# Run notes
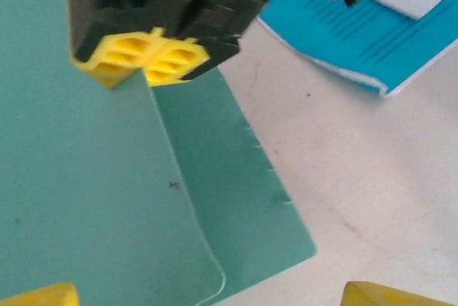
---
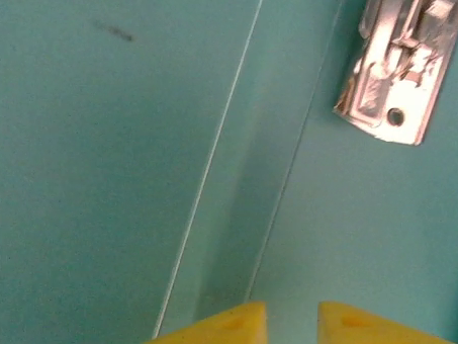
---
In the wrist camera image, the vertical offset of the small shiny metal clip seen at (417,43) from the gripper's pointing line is two inches up.
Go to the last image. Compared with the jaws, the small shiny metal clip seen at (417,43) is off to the right.
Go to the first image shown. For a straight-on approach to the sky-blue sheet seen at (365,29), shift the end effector five inches right and two inches up.
